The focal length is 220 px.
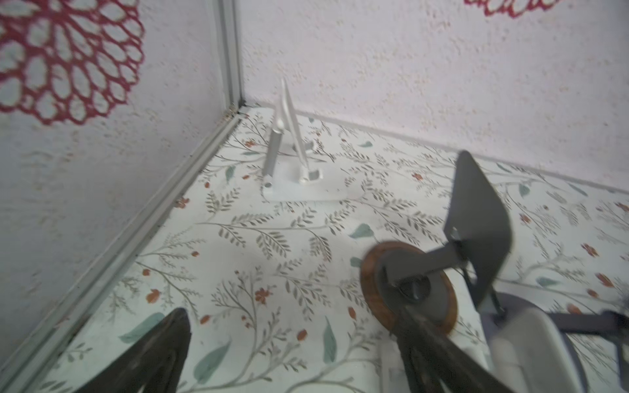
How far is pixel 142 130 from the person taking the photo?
28.1 cm

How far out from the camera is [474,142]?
40.6 cm

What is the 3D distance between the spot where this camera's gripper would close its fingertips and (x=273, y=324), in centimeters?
11.4

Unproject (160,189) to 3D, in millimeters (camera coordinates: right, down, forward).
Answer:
(-202, -7, 329)

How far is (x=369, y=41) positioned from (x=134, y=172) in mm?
385

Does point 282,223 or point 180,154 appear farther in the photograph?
point 180,154

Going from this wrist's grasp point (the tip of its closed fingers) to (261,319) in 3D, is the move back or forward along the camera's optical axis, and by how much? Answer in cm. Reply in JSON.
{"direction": "forward", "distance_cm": 9.9}

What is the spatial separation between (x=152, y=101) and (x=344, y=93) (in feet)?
1.013

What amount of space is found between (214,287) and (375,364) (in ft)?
0.501

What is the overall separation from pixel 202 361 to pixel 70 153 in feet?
0.707

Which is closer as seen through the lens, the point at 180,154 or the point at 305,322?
the point at 305,322

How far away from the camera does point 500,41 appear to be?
308 mm

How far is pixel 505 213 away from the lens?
0.341 ft

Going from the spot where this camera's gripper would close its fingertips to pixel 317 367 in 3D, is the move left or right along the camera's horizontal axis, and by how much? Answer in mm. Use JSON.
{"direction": "right", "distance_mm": 19}

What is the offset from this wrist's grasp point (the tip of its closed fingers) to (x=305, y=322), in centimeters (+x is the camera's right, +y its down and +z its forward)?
(1.0, 5.5, 10.0)

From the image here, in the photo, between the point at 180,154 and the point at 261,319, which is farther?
the point at 180,154

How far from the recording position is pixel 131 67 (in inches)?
9.67

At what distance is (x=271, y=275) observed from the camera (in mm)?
218

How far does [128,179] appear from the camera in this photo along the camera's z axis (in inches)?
10.92

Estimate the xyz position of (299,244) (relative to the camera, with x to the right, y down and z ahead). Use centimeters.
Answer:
(0.4, 5.1, 24.3)

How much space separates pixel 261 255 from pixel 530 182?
431 millimetres

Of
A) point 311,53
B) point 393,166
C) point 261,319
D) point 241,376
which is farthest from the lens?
point 311,53

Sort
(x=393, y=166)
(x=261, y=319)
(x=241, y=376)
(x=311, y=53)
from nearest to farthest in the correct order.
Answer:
(x=241, y=376) < (x=261, y=319) < (x=393, y=166) < (x=311, y=53)

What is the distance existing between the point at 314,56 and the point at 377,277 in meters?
0.347

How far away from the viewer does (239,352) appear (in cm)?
17.7

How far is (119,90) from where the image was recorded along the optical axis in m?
0.239

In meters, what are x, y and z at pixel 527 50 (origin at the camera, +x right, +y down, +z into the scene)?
(0.327, -0.188, 0.308)
